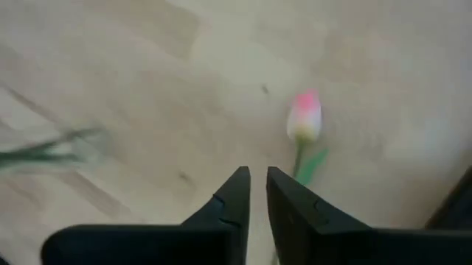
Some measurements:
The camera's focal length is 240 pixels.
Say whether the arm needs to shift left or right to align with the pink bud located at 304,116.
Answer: Hmm, right.
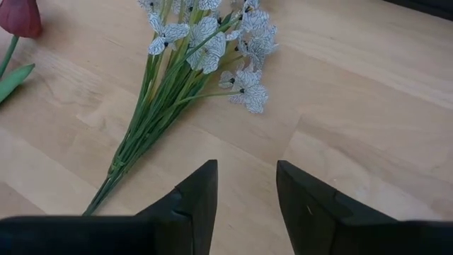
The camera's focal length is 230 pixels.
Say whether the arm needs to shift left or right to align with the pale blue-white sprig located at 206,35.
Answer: Hmm, left.
